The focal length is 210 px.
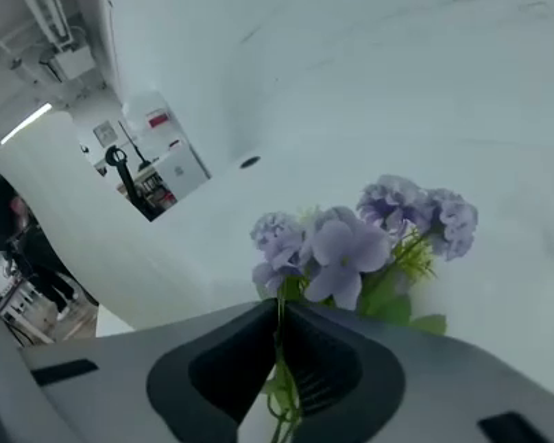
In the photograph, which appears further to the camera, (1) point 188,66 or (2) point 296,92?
(1) point 188,66

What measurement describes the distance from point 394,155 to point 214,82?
700 millimetres

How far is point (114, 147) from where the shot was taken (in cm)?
146.9

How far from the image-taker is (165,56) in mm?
813

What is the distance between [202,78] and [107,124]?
476.4 cm

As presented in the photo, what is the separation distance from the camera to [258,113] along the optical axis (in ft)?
1.994

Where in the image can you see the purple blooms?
(368,240)

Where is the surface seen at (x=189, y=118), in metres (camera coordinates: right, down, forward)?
(-0.531, -0.610, 1.102)

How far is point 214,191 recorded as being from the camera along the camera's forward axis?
574 millimetres

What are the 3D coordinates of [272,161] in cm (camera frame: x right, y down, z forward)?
(-1.3, -16.2, 54.0)

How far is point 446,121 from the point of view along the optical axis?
0.248 meters

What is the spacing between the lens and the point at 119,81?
2.184 meters

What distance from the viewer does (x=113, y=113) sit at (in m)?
3.544

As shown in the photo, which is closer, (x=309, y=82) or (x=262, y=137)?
(x=309, y=82)

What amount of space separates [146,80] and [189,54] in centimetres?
109.0

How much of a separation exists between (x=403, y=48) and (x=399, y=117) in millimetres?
118

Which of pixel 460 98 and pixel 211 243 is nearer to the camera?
pixel 460 98

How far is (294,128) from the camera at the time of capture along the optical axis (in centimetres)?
53.7
